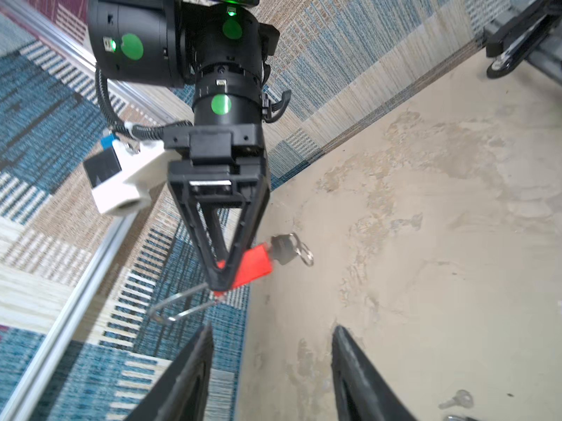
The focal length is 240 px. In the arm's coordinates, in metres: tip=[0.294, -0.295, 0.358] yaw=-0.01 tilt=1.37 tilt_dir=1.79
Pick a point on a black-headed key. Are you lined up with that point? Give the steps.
Black-headed key: at (282, 247)
Where the gripper would land if it went straight down: (507, 415)
Offset right in the picture ≈ -0.030 m
Offset up in the picture ≈ 0.078 m
Picture right, in the arm's axes = (cos(yaw), sin(yaw)) = (cos(-0.01), sin(-0.01)) = (1.000, -0.010)
Picture up, in the arm's axes = (-sin(yaw), cos(yaw)) = (0.010, 1.000)
Move = offset right * picture right + offset up * picture up = -0.030 * (1.000, -0.010) + 0.078 * (0.010, 1.000) = (-0.029, 0.078) m
Target = tip + move = (0.294, -0.295) + (-0.029, 0.078) = (0.265, -0.217) m
Length of the move = sqrt((-0.029)^2 + 0.078^2) = 0.083 m
Lined up (within 0.02 m)? 0.083 >= 0.02, so no
